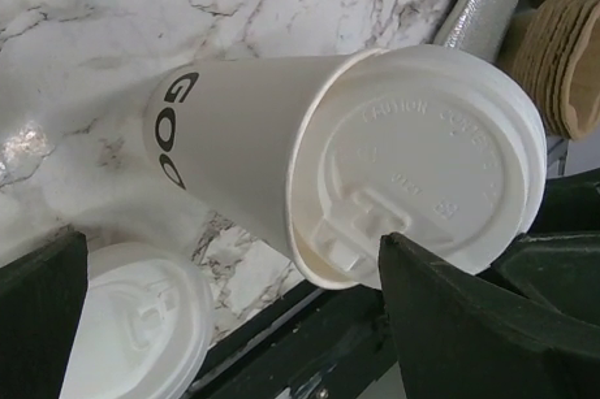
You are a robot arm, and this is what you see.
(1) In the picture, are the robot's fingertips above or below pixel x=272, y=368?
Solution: above
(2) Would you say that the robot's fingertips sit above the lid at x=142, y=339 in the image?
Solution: yes
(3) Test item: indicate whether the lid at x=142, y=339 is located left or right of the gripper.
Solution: left
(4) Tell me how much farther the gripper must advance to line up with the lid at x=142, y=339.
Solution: about 2.0 cm
